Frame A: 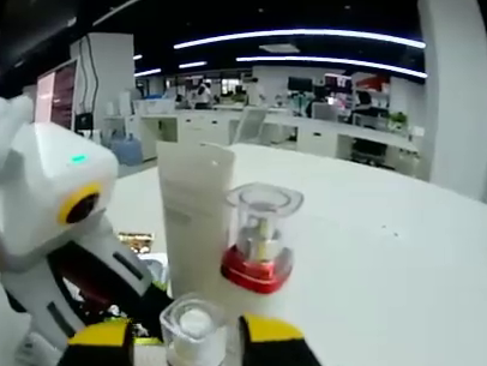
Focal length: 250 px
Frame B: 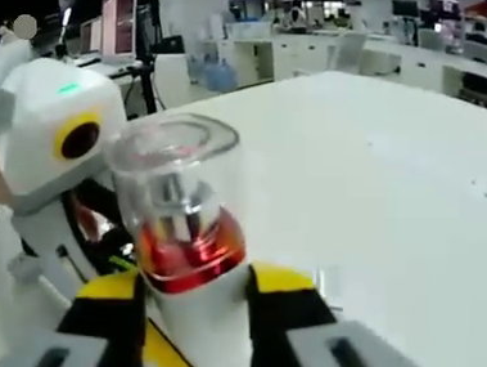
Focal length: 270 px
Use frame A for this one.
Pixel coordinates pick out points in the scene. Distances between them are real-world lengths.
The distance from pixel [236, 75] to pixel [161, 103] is 2.5 meters.
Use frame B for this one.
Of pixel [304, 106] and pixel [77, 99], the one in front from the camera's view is pixel [77, 99].
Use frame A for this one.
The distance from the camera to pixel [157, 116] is 3.2 meters.
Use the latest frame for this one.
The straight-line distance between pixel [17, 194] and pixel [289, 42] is 3.0 meters.
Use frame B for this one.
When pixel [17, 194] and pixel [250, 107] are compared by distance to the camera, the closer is pixel [17, 194].
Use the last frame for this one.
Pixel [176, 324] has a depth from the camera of 0.1 meters.
